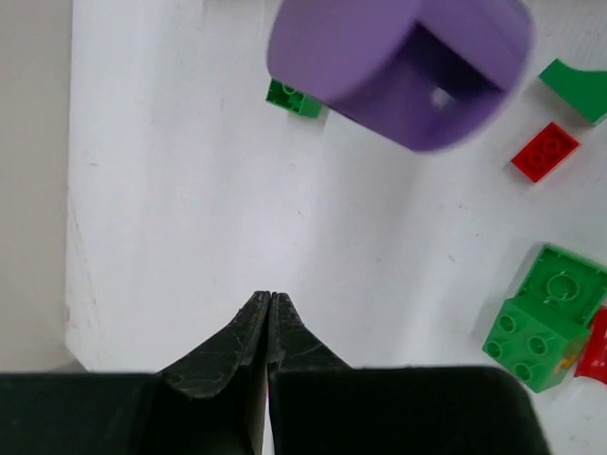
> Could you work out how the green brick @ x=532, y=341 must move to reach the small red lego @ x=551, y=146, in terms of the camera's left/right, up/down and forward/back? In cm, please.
Right 1.3 cm, then up 8.8 cm, then forward 0.6 cm
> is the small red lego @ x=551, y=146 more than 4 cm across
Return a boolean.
False
